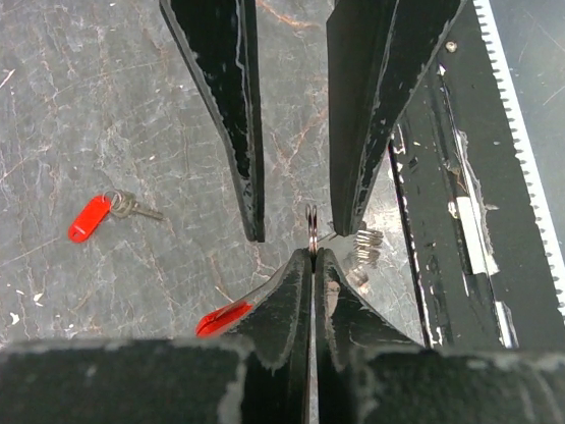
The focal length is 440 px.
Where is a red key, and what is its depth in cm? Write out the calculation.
Pixel: (98, 207)
Edges: (71, 240), (106, 198)
Size in the image = √((106 - 71)² + (240 - 198)²) = 55 px
Physical size ≈ 4.9 cm
Depth = focal length · physical size / size in the image = 440 · 4.9 / 55 = 39.2 cm
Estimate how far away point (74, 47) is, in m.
0.459
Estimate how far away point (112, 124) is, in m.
0.432
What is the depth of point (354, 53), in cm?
10.9
